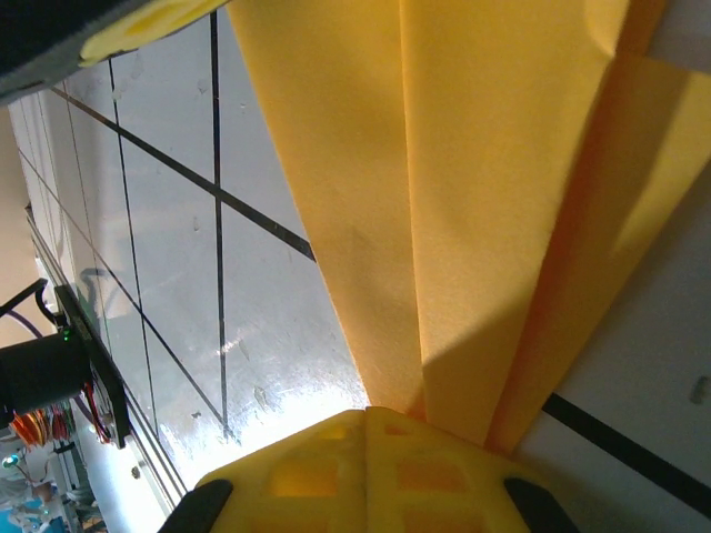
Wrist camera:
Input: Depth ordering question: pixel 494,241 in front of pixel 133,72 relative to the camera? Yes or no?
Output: yes
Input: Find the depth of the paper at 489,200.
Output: I'd estimate 0.063m.
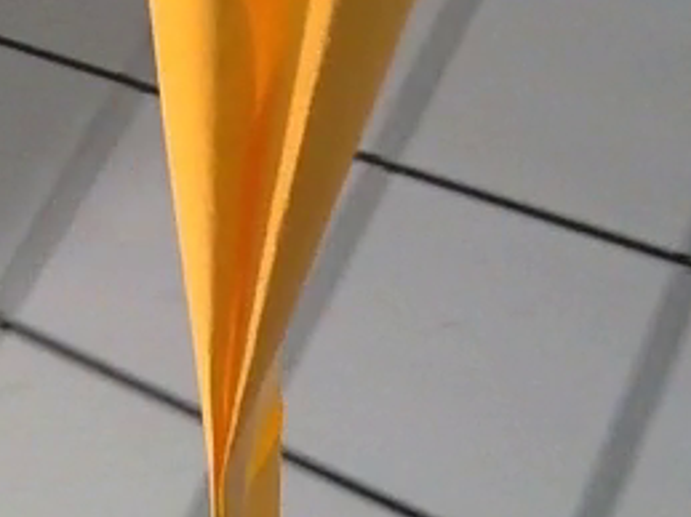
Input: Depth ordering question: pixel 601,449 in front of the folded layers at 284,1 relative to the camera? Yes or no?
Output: no
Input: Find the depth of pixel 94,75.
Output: I'd estimate 0.387m.
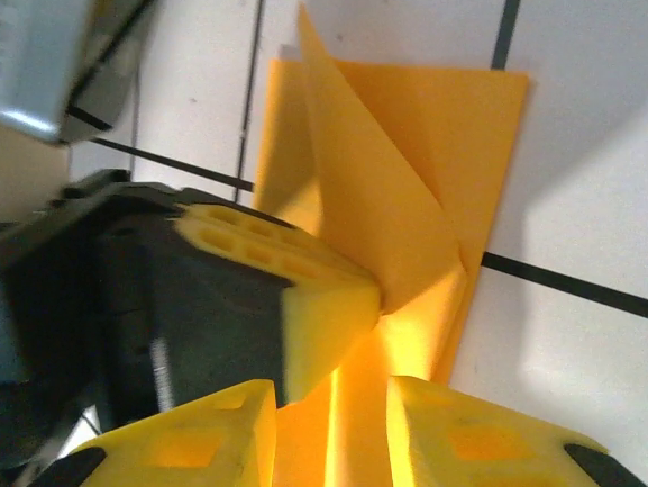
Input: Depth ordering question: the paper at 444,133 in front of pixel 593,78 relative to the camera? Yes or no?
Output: no
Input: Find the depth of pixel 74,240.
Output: I'd estimate 0.103m.
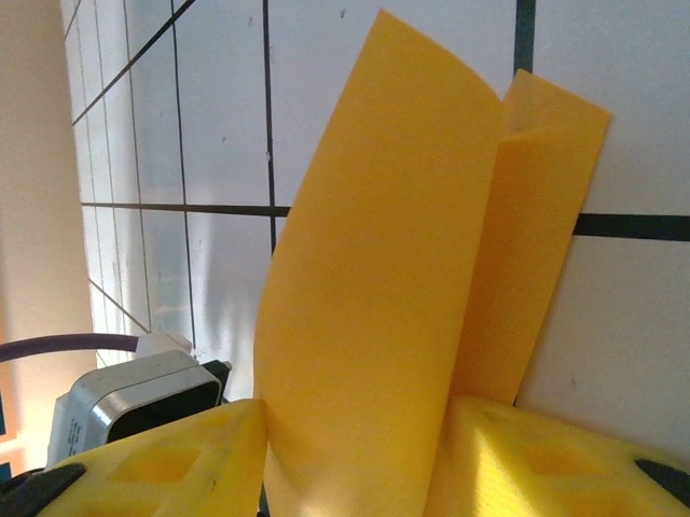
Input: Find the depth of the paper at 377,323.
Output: I'd estimate 0.082m.
